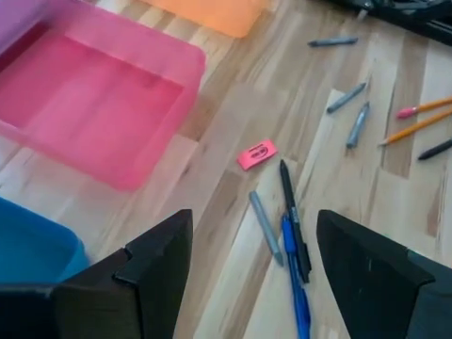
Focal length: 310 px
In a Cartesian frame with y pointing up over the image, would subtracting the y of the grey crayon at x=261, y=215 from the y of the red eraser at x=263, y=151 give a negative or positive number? Positive
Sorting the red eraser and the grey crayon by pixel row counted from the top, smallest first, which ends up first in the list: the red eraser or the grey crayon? The red eraser
